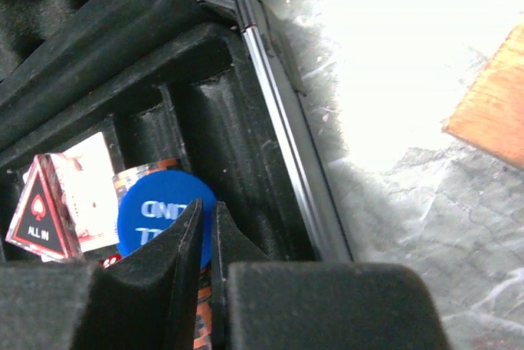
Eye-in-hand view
sideways alignment to the blue disc seen at <165, 190> (cm; use signs: + is left):
+2
